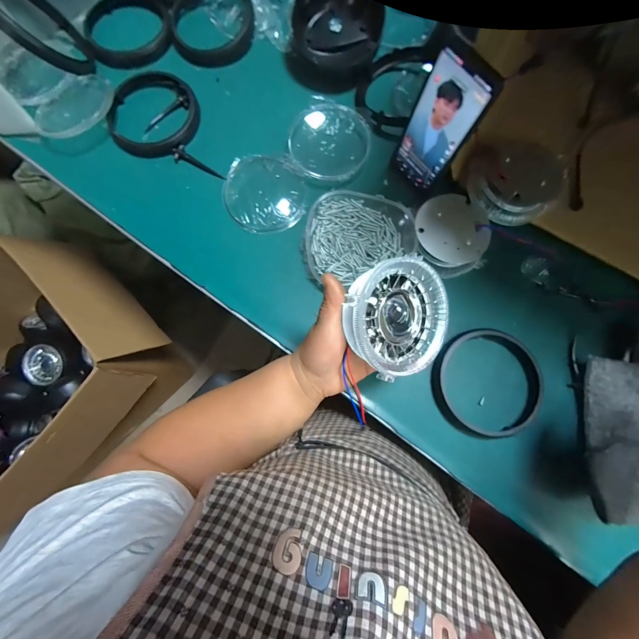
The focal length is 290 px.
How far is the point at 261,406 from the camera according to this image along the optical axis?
30.6cm

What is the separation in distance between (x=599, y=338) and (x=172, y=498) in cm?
53.4

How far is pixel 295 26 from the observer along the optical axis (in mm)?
450

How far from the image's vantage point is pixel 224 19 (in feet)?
1.594

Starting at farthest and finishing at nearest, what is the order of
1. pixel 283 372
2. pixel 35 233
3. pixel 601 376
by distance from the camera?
pixel 35 233
pixel 601 376
pixel 283 372

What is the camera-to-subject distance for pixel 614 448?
333mm

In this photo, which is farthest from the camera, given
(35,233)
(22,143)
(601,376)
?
(35,233)

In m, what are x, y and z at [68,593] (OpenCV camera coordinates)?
(-0.143, 0.156, 0.167)

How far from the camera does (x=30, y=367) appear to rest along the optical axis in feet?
2.783

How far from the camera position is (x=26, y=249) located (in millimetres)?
746

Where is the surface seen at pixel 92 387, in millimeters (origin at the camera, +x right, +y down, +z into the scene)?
(-510, 152, 660)

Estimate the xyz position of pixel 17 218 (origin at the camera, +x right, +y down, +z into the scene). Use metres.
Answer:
(-1.016, -0.340, 0.988)

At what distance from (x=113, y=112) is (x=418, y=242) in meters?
0.498

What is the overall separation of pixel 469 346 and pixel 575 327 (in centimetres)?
15.1

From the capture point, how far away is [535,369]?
37.1cm

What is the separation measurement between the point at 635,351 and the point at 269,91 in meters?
0.647

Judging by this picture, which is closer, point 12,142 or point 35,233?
point 12,142

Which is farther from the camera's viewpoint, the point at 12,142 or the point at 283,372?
the point at 12,142

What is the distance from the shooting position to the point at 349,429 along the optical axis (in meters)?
0.408

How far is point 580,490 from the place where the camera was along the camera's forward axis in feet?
1.139

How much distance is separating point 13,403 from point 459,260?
121.8 centimetres

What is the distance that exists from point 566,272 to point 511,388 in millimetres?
175

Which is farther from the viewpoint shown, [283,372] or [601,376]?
[601,376]
